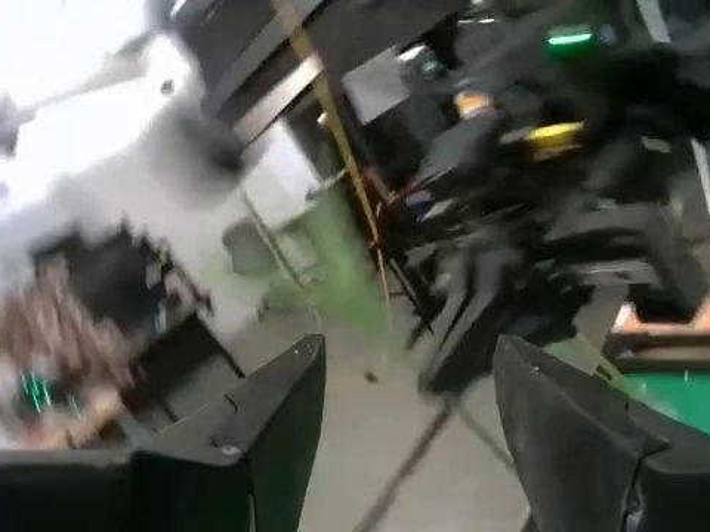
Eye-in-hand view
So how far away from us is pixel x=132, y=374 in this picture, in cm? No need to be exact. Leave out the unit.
296
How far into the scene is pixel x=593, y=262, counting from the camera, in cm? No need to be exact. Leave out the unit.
22
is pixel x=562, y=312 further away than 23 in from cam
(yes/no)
no
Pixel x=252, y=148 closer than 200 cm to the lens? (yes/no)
no
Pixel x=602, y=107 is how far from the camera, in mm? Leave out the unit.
265
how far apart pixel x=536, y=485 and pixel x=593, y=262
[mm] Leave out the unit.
163
